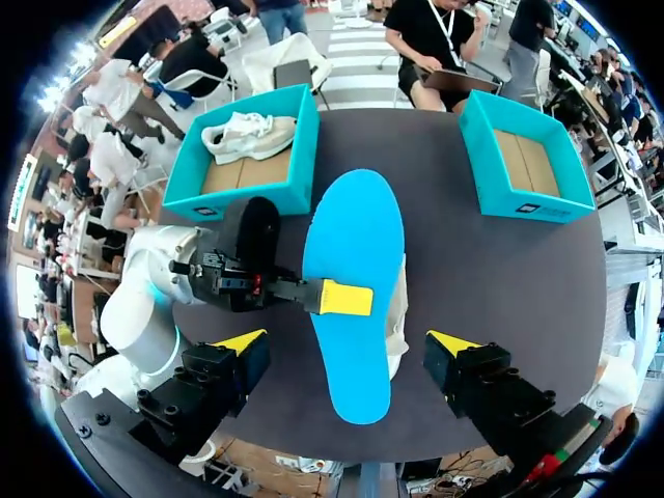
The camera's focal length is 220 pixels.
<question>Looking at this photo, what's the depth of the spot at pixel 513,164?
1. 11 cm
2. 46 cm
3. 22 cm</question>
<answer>2. 46 cm</answer>
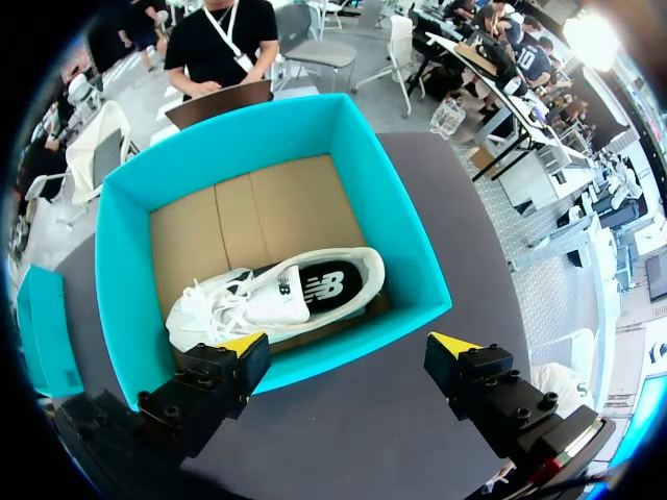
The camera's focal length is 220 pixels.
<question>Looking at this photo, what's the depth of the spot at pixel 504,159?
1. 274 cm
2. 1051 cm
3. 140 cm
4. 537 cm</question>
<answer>3. 140 cm</answer>
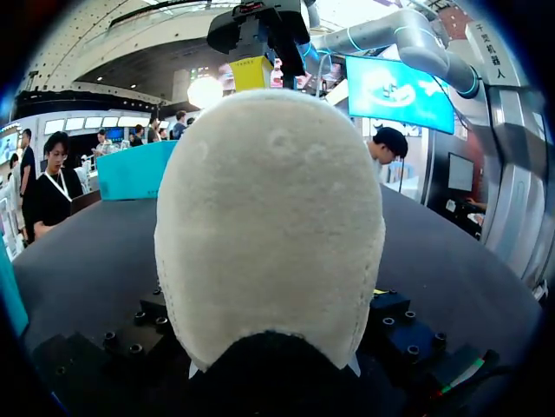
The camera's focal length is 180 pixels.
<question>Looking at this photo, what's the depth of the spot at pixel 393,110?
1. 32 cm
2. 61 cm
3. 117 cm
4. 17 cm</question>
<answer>3. 117 cm</answer>
